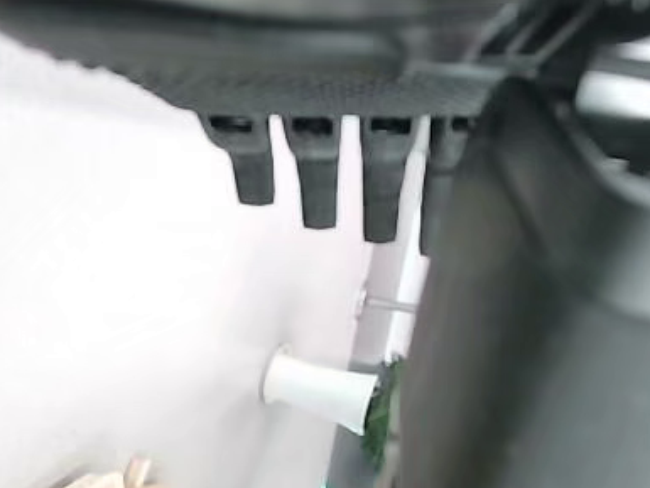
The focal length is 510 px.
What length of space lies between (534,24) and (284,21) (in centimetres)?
2.8

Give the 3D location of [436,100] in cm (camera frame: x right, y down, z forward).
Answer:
(1.7, -2.2, 8.0)

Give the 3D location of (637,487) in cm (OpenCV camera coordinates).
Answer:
(3.7, 2.9, 5.9)

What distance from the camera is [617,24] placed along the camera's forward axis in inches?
2.23

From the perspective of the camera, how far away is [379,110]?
0.088 meters

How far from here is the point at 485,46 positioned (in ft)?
0.205

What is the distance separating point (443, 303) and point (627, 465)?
1.13 inches

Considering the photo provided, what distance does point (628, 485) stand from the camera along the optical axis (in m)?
0.058

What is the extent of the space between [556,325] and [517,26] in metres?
0.034

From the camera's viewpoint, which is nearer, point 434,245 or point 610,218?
point 610,218

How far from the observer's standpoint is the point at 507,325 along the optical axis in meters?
0.060

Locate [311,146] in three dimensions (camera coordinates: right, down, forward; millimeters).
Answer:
(-4, -29, 155)

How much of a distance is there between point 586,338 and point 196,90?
62 mm

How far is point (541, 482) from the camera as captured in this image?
61 millimetres

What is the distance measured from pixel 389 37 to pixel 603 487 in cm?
5.9

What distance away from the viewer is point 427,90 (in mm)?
76

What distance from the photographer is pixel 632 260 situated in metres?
0.049

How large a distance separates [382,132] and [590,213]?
0.295 feet

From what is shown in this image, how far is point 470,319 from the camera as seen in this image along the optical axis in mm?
64
